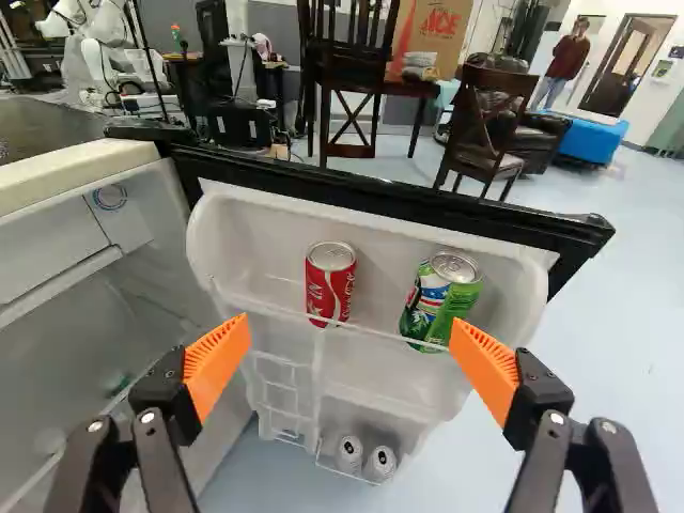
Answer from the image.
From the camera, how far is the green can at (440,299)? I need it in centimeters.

25.1 cm

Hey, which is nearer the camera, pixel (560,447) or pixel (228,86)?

Pixel (560,447)

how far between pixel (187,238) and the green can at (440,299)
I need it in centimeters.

27.4 cm

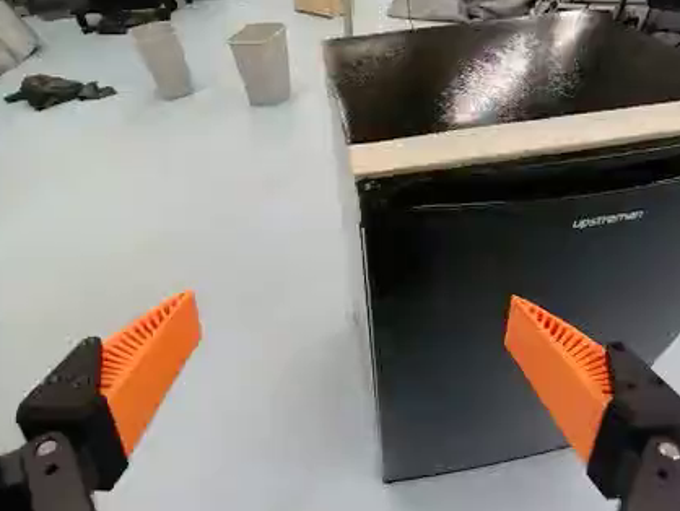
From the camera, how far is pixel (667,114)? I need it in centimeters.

35.8 cm

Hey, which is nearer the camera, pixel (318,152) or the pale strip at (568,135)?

The pale strip at (568,135)

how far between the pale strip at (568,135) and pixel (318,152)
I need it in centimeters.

156.8 cm

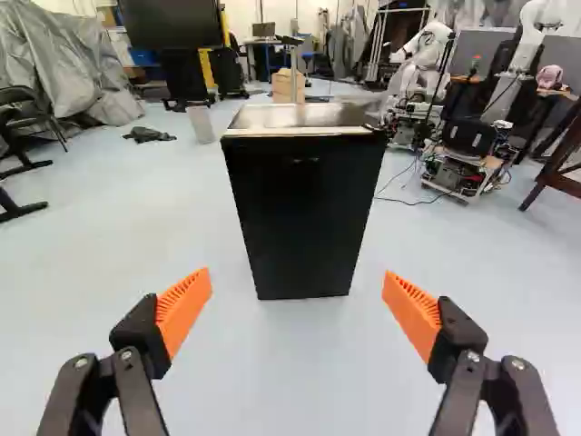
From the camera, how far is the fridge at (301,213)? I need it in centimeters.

74.2 cm

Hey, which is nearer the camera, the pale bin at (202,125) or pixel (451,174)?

Pixel (451,174)

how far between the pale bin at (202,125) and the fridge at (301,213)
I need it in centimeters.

251.2 cm

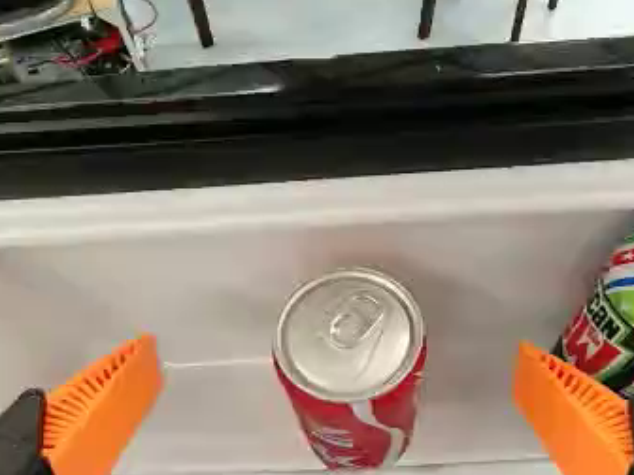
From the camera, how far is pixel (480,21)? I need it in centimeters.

177.7 cm

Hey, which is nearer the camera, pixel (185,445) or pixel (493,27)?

Pixel (185,445)

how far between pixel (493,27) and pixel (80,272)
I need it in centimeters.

192.2 cm

